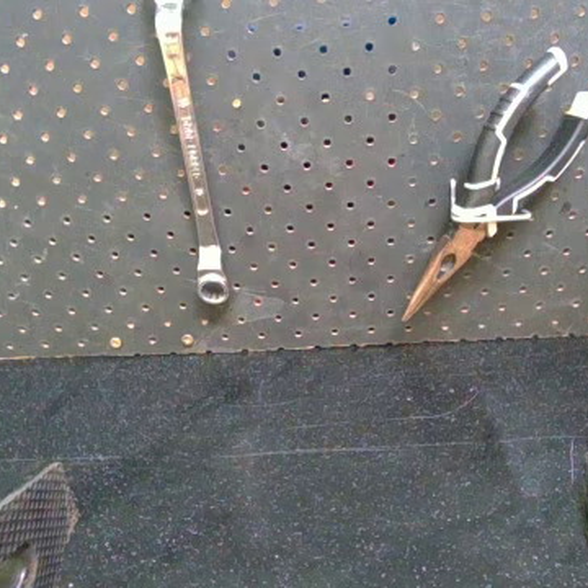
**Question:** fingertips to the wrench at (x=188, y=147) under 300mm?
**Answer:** Yep.

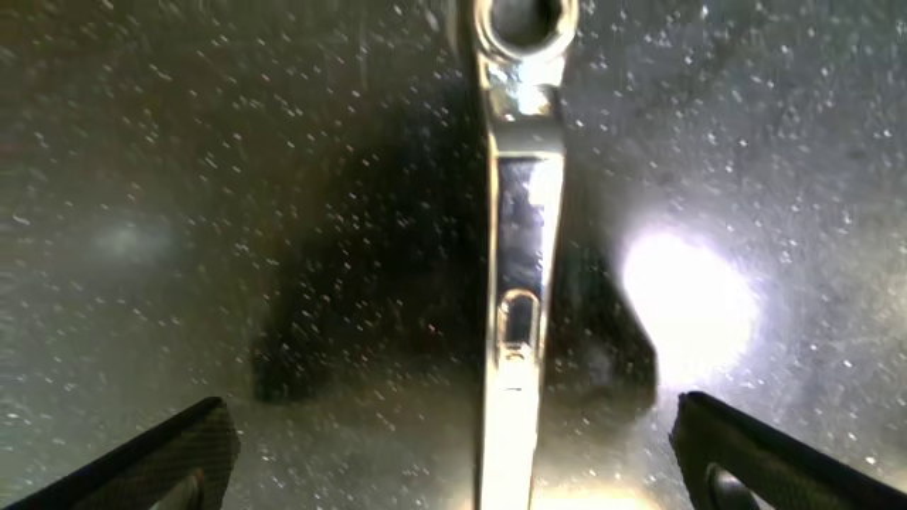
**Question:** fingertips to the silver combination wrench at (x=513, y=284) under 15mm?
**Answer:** Nope.

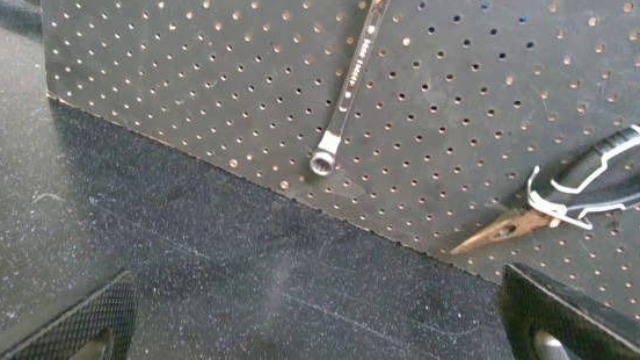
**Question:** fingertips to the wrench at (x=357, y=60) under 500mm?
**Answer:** Yep.

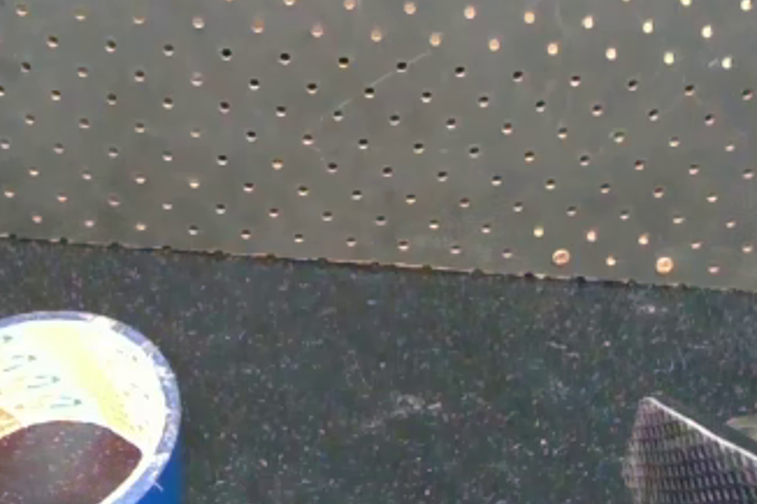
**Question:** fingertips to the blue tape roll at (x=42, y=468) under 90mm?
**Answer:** Nope.

